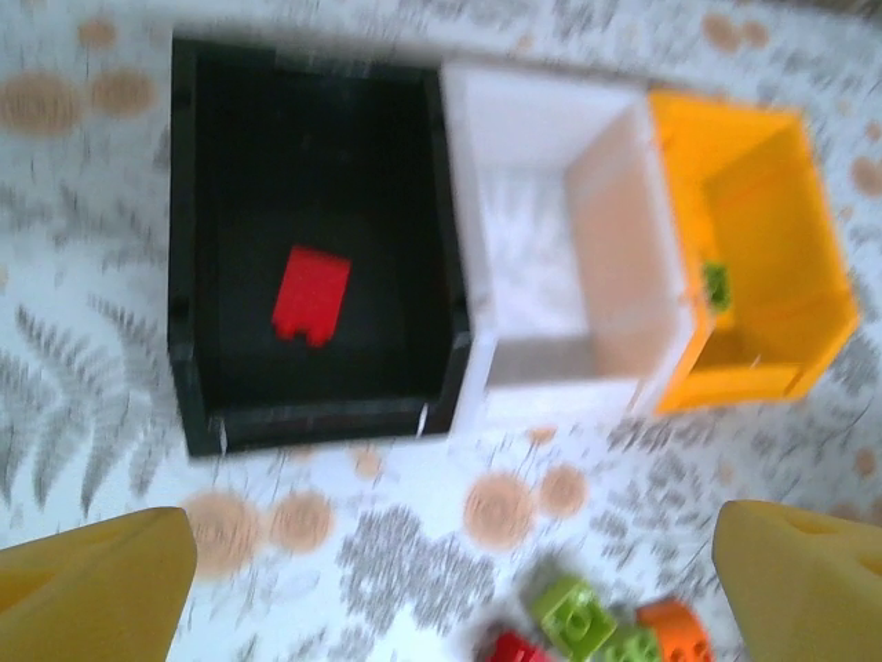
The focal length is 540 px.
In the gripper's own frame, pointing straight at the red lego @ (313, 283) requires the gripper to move down.
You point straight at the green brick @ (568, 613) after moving 6.1 cm to the right and 18.0 cm down.
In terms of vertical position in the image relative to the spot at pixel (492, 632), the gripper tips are further up.
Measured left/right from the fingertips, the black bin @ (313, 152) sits 7.8 cm to the left.
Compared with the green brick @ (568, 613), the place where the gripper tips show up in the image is higher.
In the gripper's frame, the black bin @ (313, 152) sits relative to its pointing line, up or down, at 3.1 cm up.
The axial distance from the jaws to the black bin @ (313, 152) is 24.9 cm.
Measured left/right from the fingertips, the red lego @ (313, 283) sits 7.1 cm to the left.
